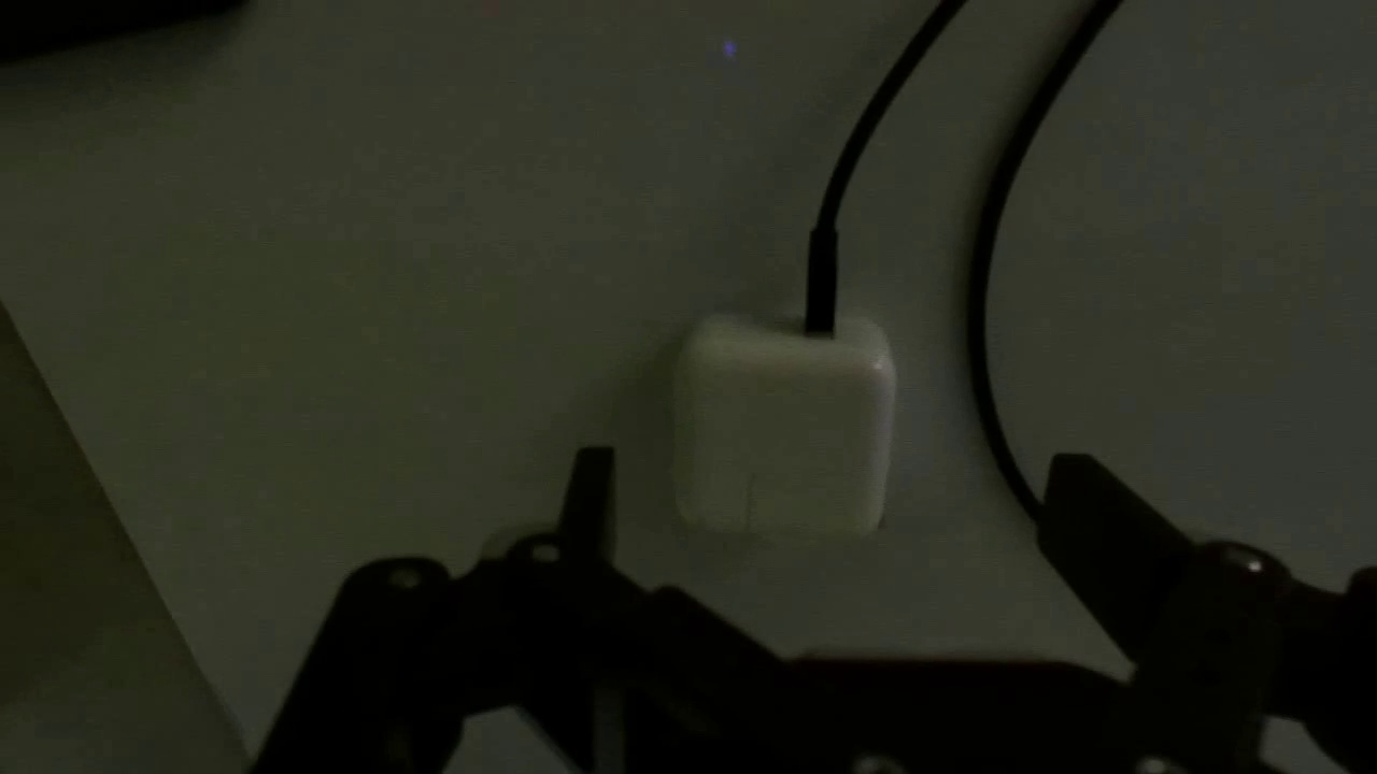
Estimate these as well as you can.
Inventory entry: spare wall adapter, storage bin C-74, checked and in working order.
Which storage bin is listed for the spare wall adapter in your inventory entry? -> Bin C-74
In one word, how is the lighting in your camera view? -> Dim
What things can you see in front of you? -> White charger, black cable, pale surface, dark gripper
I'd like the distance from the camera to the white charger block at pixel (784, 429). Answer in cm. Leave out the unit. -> 15.7
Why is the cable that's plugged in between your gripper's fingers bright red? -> It isn't red; it's black.
